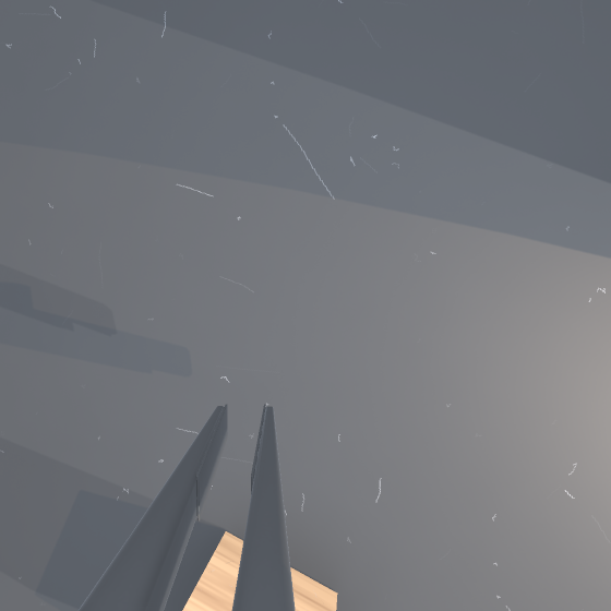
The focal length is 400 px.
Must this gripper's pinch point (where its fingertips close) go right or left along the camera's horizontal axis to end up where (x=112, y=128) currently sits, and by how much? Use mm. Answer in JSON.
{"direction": "left", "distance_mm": 66}

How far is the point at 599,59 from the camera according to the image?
6.12 inches

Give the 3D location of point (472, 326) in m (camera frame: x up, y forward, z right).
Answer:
(-0.009, 0.166, 0.069)

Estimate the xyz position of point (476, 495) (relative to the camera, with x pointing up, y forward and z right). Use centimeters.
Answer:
(-8.0, 16.9, 7.2)

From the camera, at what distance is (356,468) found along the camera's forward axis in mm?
175

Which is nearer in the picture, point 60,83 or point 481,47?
point 481,47

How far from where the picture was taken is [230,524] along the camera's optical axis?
184 mm

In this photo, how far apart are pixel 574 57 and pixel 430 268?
0.319 ft

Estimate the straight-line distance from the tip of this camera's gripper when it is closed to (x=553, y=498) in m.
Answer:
0.13

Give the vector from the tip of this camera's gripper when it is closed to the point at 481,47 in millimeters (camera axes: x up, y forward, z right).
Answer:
(143, 20, 91)

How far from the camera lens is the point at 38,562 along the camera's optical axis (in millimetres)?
198

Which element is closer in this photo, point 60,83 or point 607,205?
point 607,205

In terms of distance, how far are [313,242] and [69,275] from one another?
116 mm

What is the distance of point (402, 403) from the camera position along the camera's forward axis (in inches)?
6.75

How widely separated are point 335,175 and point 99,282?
118 millimetres

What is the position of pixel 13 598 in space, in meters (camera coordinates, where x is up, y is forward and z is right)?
(-0.146, 0.201, -0.146)

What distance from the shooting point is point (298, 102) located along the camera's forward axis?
0.562 ft

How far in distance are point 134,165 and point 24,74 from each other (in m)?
0.07

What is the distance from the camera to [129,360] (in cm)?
18.7

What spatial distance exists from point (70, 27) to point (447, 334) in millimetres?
217

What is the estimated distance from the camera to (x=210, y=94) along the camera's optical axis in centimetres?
17.6

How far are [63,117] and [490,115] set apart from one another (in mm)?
187

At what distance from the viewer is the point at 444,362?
168 millimetres

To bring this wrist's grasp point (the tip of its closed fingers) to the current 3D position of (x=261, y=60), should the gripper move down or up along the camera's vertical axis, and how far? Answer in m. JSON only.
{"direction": "up", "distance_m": 0.145}
